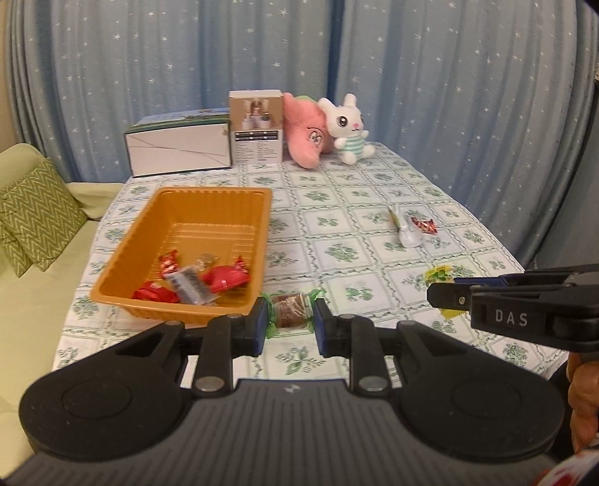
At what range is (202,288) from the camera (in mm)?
350

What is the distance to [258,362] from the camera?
0.965 feet

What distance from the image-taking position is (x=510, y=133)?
857 millimetres

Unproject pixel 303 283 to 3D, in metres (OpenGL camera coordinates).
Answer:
(0.016, -0.067, -0.394)

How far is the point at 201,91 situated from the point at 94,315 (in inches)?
34.08

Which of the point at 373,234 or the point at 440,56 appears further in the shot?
the point at 440,56

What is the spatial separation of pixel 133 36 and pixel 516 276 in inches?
48.08

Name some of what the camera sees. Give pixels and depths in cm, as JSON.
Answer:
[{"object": "orange basket", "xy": [239, 194], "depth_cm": 47.5}, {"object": "white box", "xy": [179, 153], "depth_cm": 63.5}, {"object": "brown carton", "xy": [257, 126], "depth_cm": 65.7}, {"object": "small red candy", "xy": [423, 225], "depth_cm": 50.2}, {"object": "pink plush", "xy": [307, 136], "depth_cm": 69.3}, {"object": "white bunny plush", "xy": [350, 129], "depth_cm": 67.6}]

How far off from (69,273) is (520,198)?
1.90m

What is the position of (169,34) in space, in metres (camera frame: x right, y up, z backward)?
(-0.425, 0.705, -0.712)

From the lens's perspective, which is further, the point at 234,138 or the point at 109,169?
the point at 109,169

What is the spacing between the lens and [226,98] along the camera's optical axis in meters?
0.91

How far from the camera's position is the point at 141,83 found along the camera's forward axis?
832mm

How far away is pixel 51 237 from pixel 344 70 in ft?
4.16

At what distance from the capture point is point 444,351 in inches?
2.96

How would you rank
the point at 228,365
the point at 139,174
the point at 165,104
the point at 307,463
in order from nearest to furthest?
the point at 307,463 < the point at 228,365 < the point at 139,174 < the point at 165,104

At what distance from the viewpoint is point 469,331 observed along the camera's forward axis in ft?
1.05

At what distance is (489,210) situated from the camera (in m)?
1.09
